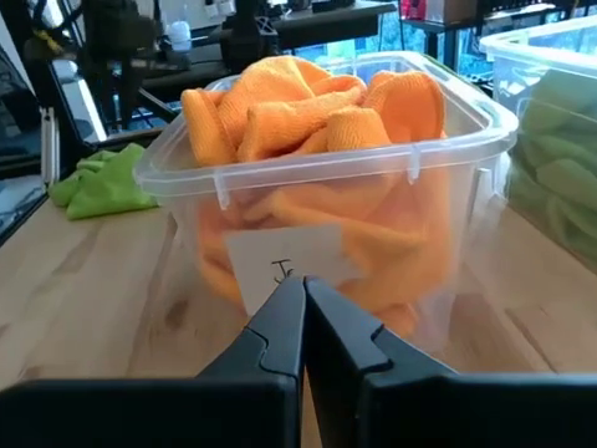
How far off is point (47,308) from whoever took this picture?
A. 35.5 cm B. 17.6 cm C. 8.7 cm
A
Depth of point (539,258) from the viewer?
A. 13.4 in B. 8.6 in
A
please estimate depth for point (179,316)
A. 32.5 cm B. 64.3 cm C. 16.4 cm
A
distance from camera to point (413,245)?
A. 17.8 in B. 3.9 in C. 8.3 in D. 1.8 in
C
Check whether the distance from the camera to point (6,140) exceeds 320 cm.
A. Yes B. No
B
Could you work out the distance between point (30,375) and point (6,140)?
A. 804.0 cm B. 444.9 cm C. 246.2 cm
C
